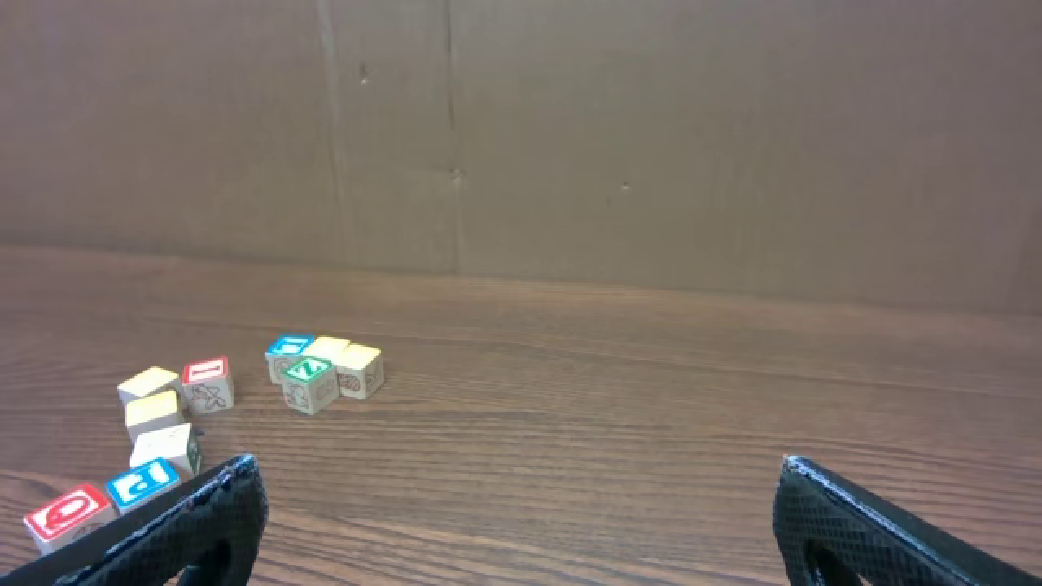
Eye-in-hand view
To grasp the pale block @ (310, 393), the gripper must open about 0.038 metres.
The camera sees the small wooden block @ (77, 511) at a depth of 0.283 metres.
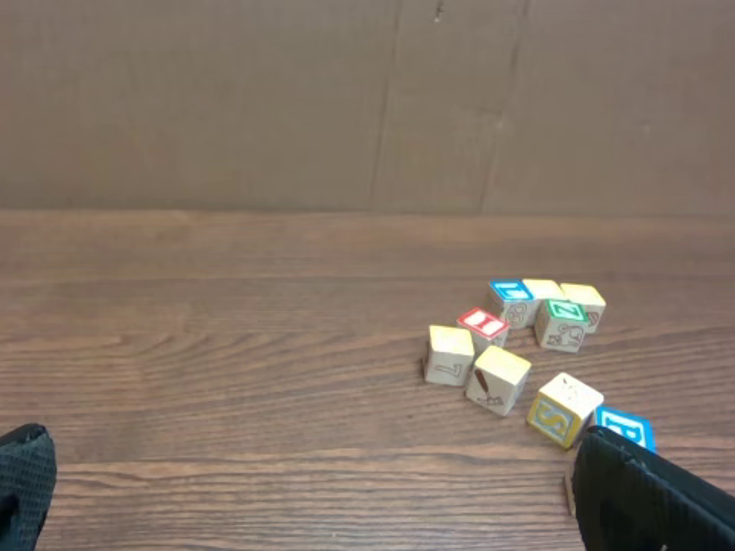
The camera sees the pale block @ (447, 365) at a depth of 0.351 metres.
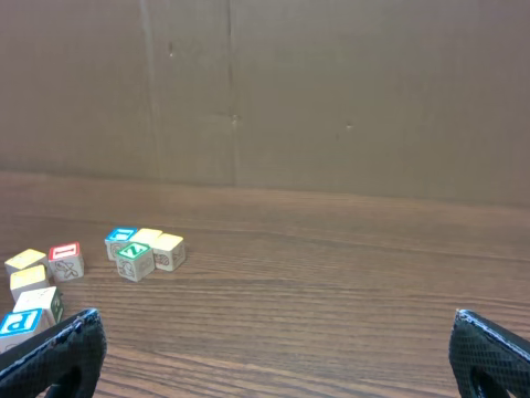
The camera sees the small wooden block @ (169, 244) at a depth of 0.418 metres.
